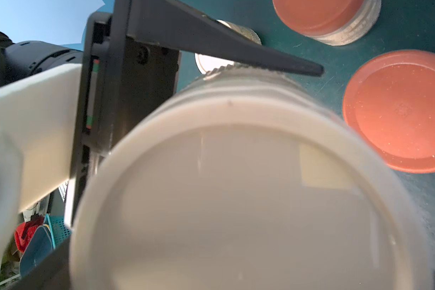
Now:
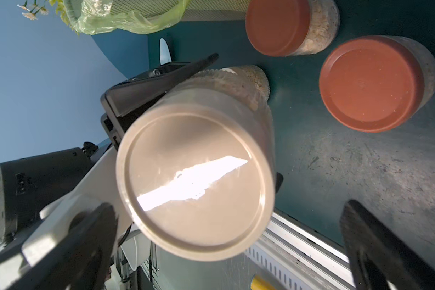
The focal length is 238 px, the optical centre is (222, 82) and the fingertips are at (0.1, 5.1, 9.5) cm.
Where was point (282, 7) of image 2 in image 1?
out of view
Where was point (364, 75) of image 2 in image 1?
[412, 100]
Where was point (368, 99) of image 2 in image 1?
[403, 129]
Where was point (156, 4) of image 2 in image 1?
out of view
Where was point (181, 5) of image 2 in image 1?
out of view
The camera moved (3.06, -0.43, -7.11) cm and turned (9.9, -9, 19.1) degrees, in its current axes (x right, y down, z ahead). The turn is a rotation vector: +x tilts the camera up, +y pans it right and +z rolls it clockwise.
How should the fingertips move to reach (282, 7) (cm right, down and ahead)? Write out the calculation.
In image 1: out of view, so can't triangulate
Estimated depth ≈ 27.2 cm
Right of the camera ≈ 6.9 cm
Down from the camera ≈ -7.9 cm
Offset = (right, down, depth) - fingertips = (6.9, -7.9, 27.2) - (0.1, 5.1, 9.5) = (6.8, -13.0, 17.7) cm
Between the fingers? no
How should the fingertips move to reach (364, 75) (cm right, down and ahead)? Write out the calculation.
In image 1: (412, 100)
Lens distortion: small
Corrected for the turn = (412, 100) rotated by (-9.9, 9, -19.1) degrees = (485, 66)
Shift in x = 485 - 364 = 121 px
Pixels from centre = 485 - 222 = 263 px
Depth = (focal length × move right - pixels from centre × move ahead) / shift = (238 × 3.06 - 263 × (-7.11)) / 121 = (728.28 - (-1869.93)) / 121 = 2598.21 / 121 = 21.5 cm
Right of the camera = (x - centre x) × depth / focal length = (364 - 222) × 21.5 / 238 = 12.8 cm
Down from the camera = (y - centre y) × depth / focal length = (75 - 82) × 21.5 / 238 = -0.6 cm
Offset = (right, down, depth) - fingertips = (12.8, -0.6, 21.5) - (0.1, 5.1, 9.5) = (12.7, -5.7, 12.0) cm
Between the fingers? no
